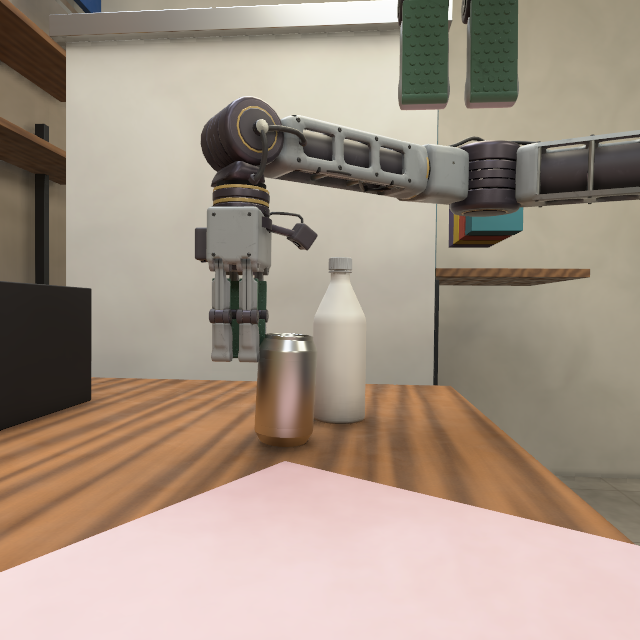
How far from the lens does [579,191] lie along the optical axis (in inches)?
26.17

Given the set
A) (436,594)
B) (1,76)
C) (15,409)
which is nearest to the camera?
(436,594)

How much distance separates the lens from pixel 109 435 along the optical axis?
57.2cm

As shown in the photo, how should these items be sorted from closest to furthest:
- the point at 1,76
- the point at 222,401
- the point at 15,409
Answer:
the point at 15,409 → the point at 222,401 → the point at 1,76

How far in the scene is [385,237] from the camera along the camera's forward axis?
1090 mm

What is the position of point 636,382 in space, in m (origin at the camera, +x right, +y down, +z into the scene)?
(1.769, 0.349, 2.732)

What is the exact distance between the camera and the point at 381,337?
1.096 m

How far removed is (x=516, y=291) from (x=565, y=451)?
949mm

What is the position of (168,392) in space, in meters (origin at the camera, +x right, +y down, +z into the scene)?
(-0.269, 0.129, 0.867)

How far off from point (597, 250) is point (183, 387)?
102.90 inches

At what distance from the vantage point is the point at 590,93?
2.722 m

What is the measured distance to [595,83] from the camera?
2.719 meters

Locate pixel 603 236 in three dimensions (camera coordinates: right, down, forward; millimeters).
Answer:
(1584, -467, 2732)

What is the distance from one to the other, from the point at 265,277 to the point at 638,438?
261.7cm

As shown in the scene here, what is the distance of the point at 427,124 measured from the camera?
1077 millimetres

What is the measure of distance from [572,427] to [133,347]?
253.1 cm

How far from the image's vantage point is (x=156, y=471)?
0.448 metres

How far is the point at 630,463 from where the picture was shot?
274.4 centimetres

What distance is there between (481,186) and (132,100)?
853 millimetres

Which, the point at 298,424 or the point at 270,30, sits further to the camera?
the point at 270,30

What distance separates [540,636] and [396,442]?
33.8cm

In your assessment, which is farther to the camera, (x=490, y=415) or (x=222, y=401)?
(x=490, y=415)

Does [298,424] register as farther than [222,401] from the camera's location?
No
